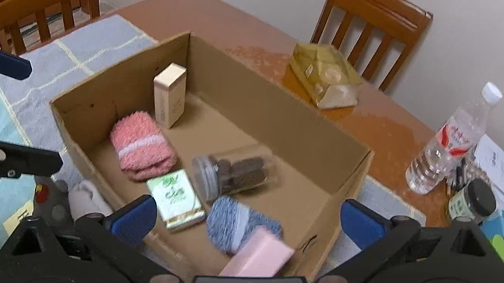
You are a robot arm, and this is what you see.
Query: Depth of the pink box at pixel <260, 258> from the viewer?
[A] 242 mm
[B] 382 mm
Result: A
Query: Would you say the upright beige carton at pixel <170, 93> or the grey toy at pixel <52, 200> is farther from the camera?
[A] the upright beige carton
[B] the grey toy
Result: A
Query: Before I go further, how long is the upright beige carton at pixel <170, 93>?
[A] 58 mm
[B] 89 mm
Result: B
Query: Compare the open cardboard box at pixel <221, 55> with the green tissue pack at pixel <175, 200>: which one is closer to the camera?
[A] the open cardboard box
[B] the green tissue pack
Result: B
